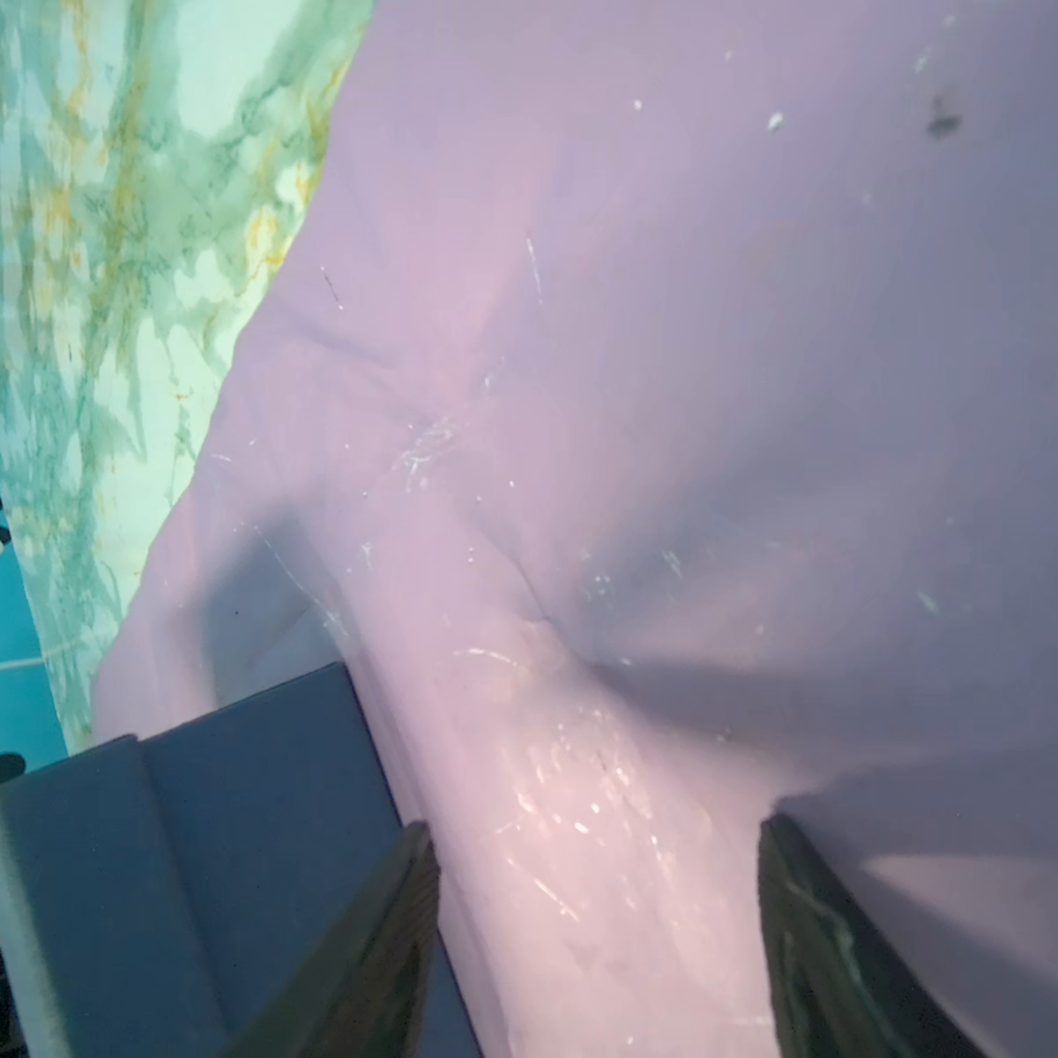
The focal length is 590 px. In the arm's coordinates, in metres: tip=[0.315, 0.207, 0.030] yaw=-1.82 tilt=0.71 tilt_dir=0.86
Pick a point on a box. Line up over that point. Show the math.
Box: pixel (218, 825)
Going straight down, the gripper lands at: (656, 789)
Error right in the picture ≈ -0.095 m
Error up in the picture ≈ -0.025 m
Picture right, in the arm's axes = (cos(yaw), sin(yaw)) = (cos(-1.82), sin(-1.82)) = (-0.247, -0.969)
Picture up, in the arm's axes = (-sin(yaw), cos(yaw)) = (0.969, -0.247)
Move = error right × picture right + error up × picture up = -0.095 × (-0.247, -0.969) + (-0.025) × (0.969, -0.247) = (-0.001, 0.098) m
Target = tip + move = (0.315, 0.207) + (-0.001, 0.098) = (0.314, 0.305) m
Length of the move = √((-0.001)² + 0.098²) = 0.098 m
Lined up already (within 0.02 m)? 0.098 ≥ 0.02, so no
